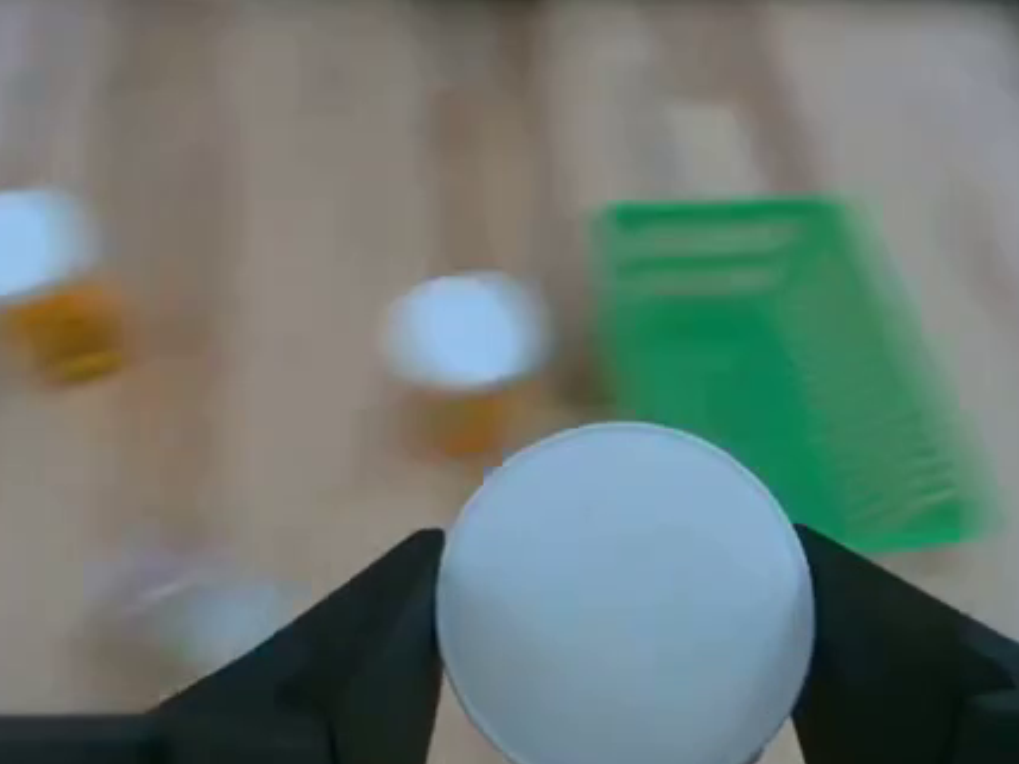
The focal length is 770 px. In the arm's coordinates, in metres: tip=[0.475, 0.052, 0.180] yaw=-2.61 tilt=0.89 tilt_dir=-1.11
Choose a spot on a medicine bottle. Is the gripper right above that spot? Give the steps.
Medicine bottle: at (622, 615)
Where the gripper would land: (587, 557)
Gap right in the picture ≈ 0.000 m
Gap up in the picture ≈ -0.014 m
Picture right, in the arm's axes = (cos(yaw), sin(yaw)) = (cos(-2.61), sin(-2.61)) = (-0.862, -0.507)
Picture up, in the arm's axes = (-sin(yaw), cos(yaw)) = (0.507, -0.862)
Move = gap right × picture right + gap up × picture up = 0.000 × (-0.862, -0.507) + (-0.014) × (0.507, -0.862) = (-0.007, 0.012) m
Target = tip + move = (0.475, 0.052) + (-0.007, 0.012) = (0.468, 0.064) m
Length of the move = √((-0.007)² + 0.012²) = 0.014 m
Lined up (within 0.02 m)? 0.014 < 0.02, so yes
